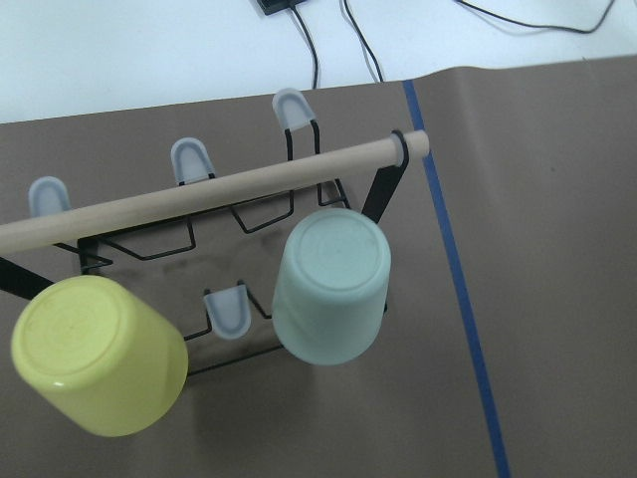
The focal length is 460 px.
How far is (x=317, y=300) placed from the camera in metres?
0.209

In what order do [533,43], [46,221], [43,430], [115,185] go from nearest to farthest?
1. [46,221]
2. [43,430]
3. [115,185]
4. [533,43]

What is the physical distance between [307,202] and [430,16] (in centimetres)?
36.1

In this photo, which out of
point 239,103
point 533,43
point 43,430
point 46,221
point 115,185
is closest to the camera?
point 46,221

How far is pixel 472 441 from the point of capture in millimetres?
361

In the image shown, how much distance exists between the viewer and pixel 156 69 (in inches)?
21.60

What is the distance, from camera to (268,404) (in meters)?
0.358

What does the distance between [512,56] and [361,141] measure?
305mm

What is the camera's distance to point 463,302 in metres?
0.391

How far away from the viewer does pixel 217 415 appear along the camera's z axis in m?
0.354

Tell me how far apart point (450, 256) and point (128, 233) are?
0.903 feet

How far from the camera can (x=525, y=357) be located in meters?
0.382

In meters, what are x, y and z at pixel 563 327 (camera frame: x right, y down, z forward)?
(0.208, 0.073, 0.392)

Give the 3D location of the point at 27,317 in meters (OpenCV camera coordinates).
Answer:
(-0.138, 0.036, 0.219)

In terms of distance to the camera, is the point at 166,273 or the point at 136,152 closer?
the point at 166,273

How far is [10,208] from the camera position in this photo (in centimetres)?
38.7

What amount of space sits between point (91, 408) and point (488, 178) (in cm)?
36.1

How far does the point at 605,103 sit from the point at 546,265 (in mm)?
187

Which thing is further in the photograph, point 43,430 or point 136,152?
point 136,152

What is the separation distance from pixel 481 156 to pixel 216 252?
10.09 inches

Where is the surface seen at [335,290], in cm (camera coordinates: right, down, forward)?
(0.8, 2.2, 20.7)

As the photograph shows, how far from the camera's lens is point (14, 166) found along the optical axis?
15.69 inches

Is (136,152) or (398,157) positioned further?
(136,152)
